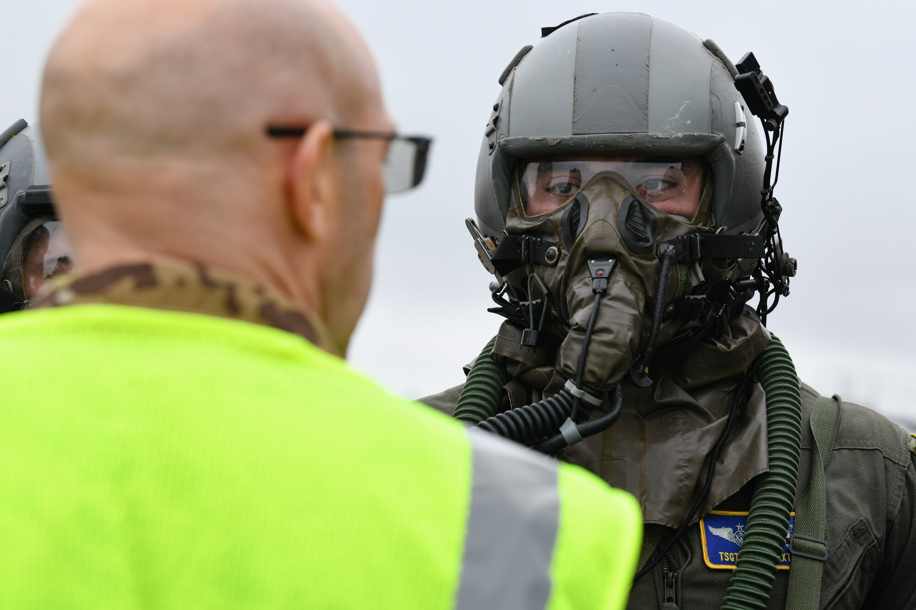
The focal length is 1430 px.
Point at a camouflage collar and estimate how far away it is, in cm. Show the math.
Pixel: (188, 296)
Endpoints: (58, 279), (325, 329)
Size in the image = sqrt((325 - 58)^2 + (329 - 279)^2) = 272 px
True size ≈ 14.7 cm
Distance from the camera = focal length * true size / size in the image = 1430 * 14.7 / 272 = 77.3 cm
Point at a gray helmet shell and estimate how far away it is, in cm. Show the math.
Pixel: (623, 112)
Endpoints: (493, 106), (755, 120)
Size in the image = sqrt((755 - 493)^2 + (120 - 106)^2) = 262 px
True size ≈ 25.5 cm
Distance from the camera = focal length * true size / size in the image = 1430 * 25.5 / 262 = 139.2 cm
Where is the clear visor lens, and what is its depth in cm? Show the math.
Pixel: (641, 175)
Endpoints: (518, 180), (701, 182)
Size in the image = sqrt((701 - 518)^2 + (182 - 180)^2) = 183 px
True size ≈ 17.5 cm
Distance from the camera = focal length * true size / size in the image = 1430 * 17.5 / 183 = 136.7 cm
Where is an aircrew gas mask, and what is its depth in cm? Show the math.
Pixel: (613, 236)
Endpoints: (599, 390), (613, 156)
Size in the image = sqrt((613 - 599)^2 + (390 - 156)^2) = 234 px
True size ≈ 21.9 cm
Distance from the camera = focal length * true size / size in the image = 1430 * 21.9 / 234 = 133.8 cm
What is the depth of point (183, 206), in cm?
77.4
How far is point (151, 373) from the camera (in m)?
0.76
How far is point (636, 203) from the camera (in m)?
1.32
